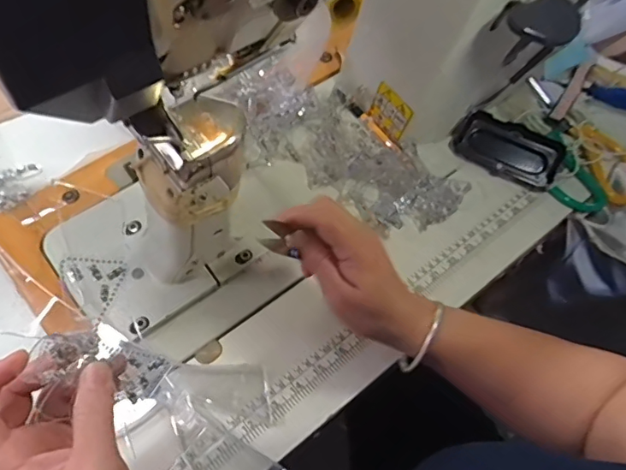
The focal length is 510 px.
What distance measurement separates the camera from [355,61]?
56.2cm

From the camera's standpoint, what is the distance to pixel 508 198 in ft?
1.871

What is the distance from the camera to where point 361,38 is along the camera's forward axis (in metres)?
0.536

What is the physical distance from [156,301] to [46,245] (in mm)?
117

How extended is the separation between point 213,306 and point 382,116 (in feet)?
0.911

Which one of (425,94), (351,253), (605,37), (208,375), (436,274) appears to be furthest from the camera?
(605,37)

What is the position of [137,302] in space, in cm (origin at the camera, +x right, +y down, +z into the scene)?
(-15.7, 6.0, 45.0)

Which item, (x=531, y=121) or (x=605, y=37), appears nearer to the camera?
(x=531, y=121)

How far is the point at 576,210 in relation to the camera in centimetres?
56.0

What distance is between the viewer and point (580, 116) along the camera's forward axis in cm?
62.7

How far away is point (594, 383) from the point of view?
38.0cm

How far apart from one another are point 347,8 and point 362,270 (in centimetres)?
43.8

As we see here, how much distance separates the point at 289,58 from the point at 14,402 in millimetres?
448

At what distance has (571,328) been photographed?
4.989ft

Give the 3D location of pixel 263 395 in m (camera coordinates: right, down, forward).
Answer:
(-0.042, 0.135, 0.432)

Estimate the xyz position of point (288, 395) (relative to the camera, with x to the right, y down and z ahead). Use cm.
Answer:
(-2.1, 13.6, 43.6)

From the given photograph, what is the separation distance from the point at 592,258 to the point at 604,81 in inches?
9.07

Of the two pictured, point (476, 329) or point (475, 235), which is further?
point (475, 235)

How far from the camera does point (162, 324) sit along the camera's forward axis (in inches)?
17.65

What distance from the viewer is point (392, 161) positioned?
533 mm

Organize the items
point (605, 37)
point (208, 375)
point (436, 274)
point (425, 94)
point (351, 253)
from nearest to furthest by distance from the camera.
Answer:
point (351, 253) < point (208, 375) < point (436, 274) < point (425, 94) < point (605, 37)

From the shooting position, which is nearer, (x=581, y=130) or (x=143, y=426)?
(x=143, y=426)

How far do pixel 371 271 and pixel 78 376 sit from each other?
0.204 m
